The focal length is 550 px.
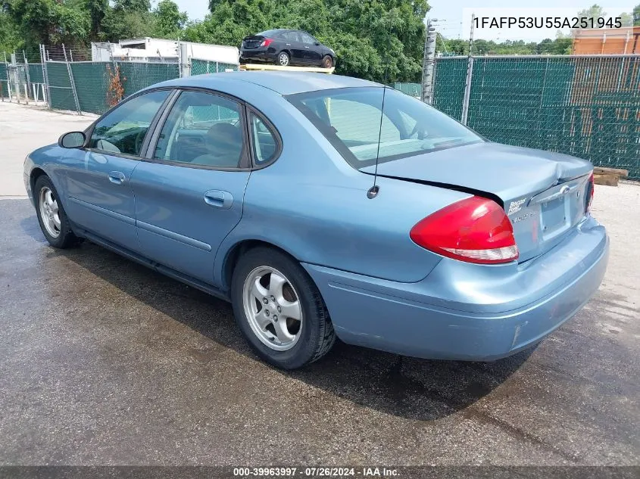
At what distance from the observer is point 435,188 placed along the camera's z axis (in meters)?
2.47

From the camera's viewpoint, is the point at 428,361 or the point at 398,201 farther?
the point at 428,361

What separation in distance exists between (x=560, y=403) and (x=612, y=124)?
7.40m

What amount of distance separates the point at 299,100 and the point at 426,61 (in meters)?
5.64

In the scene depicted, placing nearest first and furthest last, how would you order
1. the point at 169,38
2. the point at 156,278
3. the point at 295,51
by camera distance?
the point at 156,278, the point at 295,51, the point at 169,38

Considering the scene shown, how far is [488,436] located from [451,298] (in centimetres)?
75

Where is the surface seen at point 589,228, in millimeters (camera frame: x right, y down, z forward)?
(1588, -62, 3213)

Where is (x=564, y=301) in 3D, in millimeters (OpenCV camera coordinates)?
(1184, 301, 2641)

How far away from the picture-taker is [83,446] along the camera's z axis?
2480mm

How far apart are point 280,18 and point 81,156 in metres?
33.7

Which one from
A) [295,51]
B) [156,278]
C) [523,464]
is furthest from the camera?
[295,51]

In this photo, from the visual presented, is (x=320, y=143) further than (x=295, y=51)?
No

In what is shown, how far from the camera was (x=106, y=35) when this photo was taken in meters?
46.1

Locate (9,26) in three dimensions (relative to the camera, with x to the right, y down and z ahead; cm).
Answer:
(-2921, -2002, 5131)

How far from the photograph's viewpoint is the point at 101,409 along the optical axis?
275 centimetres

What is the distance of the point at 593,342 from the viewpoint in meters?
3.52

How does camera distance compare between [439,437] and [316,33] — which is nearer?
[439,437]

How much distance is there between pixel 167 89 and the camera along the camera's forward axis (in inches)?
152

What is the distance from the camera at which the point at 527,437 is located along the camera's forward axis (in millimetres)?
2553

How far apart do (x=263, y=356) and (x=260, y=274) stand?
497mm

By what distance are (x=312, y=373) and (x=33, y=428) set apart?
56.0 inches

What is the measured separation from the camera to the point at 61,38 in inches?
1698

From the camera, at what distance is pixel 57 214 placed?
5078mm
